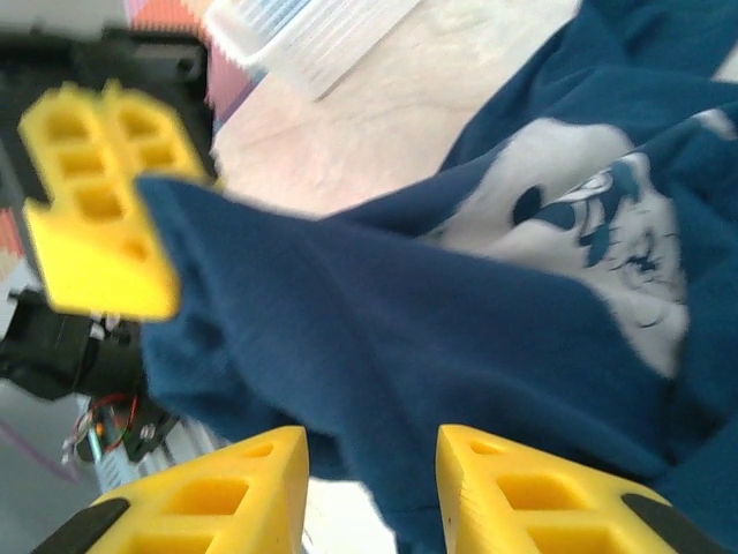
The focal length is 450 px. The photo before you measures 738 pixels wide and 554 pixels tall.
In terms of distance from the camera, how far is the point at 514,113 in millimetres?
377

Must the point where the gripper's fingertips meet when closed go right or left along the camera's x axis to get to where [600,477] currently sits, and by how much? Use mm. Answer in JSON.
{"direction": "right", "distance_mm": 34}

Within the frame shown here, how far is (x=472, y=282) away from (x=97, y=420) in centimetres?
49.6

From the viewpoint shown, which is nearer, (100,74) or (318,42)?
(100,74)

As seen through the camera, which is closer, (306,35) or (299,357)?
(299,357)

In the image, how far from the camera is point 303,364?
0.114 m

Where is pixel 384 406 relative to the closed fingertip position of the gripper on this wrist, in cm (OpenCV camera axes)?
(0.4, -0.1, 2.8)

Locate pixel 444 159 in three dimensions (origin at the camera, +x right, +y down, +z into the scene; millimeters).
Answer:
(71, -104, 398)

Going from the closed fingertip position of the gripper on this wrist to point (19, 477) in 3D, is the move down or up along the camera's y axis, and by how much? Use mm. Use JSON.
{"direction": "down", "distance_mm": 205}

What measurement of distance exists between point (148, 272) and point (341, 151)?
414 millimetres

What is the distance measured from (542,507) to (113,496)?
0.213 feet

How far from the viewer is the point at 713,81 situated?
30.5 centimetres

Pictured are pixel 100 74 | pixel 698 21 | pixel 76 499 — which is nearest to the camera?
pixel 100 74

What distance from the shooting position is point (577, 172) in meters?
0.256

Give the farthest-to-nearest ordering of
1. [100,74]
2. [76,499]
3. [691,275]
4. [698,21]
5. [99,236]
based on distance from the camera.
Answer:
[76,499]
[698,21]
[691,275]
[100,74]
[99,236]

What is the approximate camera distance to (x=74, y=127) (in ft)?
0.397

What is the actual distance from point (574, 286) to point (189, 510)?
0.169 meters

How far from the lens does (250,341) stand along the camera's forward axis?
4.50 inches

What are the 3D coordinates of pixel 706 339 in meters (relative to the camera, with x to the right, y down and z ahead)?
(0.169, 0.030, 0.221)

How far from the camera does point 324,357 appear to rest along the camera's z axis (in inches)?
4.51

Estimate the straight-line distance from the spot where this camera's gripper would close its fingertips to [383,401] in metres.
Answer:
0.028

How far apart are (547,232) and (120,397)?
0.453 metres

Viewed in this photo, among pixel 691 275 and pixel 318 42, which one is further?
pixel 318 42

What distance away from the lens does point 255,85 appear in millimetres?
740

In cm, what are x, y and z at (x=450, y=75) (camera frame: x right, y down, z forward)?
(8.9, -20.9, 46.4)

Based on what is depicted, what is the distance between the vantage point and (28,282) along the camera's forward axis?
2.212ft

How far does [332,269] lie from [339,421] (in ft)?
0.130
